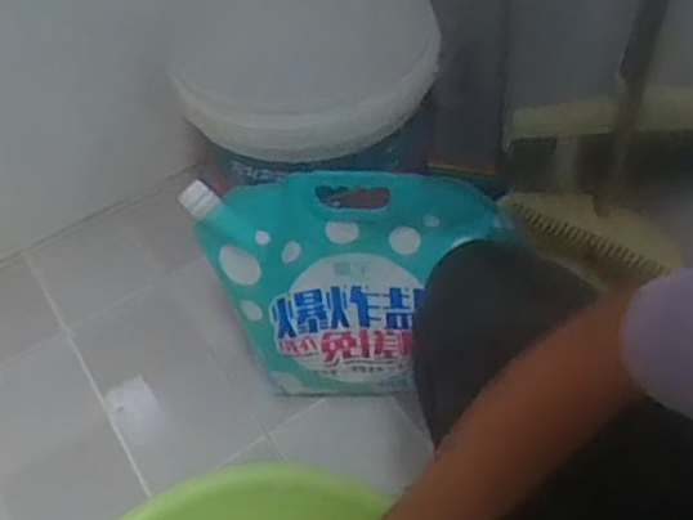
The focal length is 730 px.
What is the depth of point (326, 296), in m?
0.747
